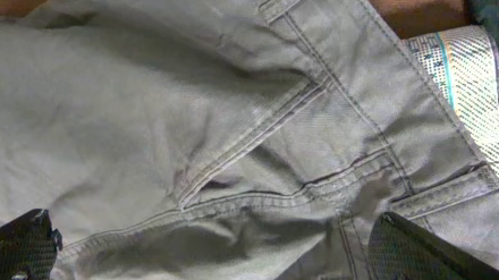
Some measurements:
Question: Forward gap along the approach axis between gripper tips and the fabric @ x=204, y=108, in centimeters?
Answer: Roughly 13.1 cm.

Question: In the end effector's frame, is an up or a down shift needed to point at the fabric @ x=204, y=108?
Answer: Down.

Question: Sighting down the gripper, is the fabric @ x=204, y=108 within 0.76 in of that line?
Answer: No.

